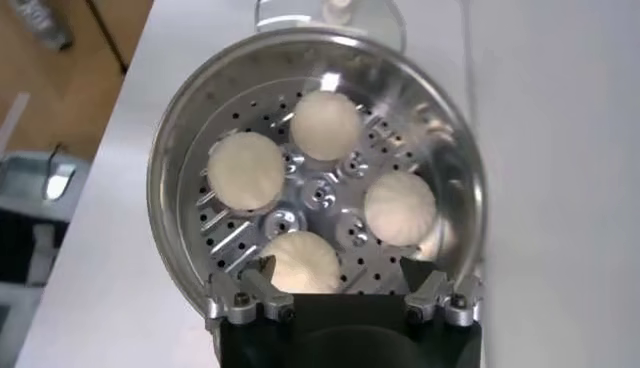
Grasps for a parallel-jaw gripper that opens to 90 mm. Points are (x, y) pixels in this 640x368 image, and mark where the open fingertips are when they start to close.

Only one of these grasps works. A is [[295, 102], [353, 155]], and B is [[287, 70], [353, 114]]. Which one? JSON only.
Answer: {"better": "A", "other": "slips"}

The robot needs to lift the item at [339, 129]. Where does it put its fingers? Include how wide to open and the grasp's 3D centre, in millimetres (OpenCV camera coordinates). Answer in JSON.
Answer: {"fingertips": [[285, 112], [363, 145]], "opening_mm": 90, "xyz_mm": [1, -63, 356]}

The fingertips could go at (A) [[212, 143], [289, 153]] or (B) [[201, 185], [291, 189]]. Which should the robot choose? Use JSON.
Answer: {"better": "B", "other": "blocked"}

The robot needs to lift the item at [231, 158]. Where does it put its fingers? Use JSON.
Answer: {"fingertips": [[231, 216], [280, 145]]}

